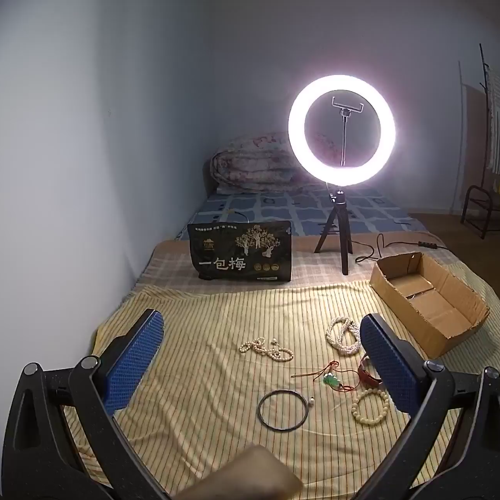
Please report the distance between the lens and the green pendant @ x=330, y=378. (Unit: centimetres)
~32.2 cm
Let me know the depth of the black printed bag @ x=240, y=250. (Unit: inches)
~21.6 in
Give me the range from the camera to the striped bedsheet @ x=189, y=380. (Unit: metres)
~0.329 m
